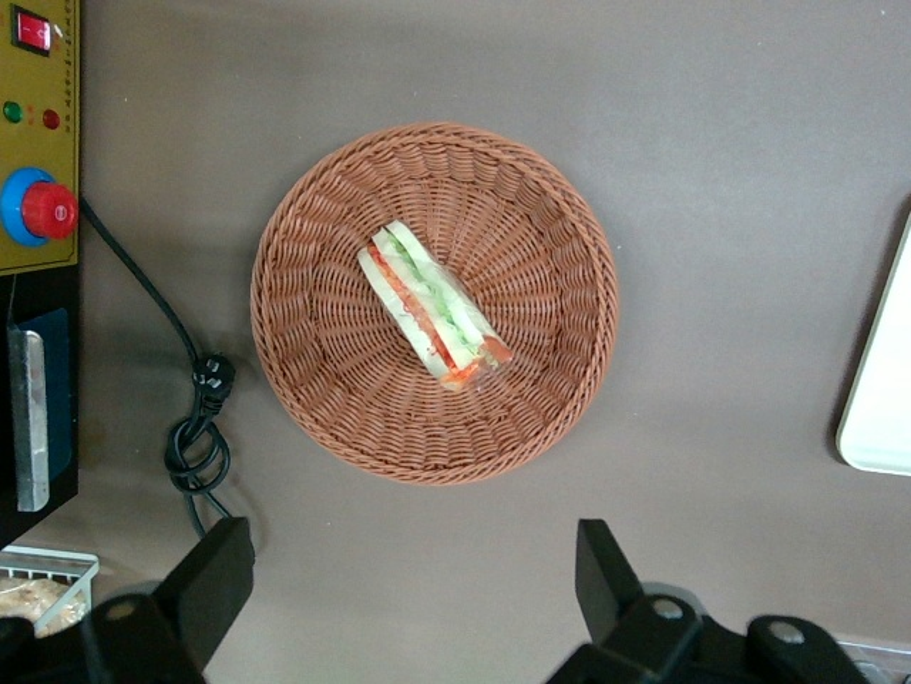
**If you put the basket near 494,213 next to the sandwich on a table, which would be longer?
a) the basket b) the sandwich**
a

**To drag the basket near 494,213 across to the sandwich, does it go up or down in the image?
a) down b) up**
a

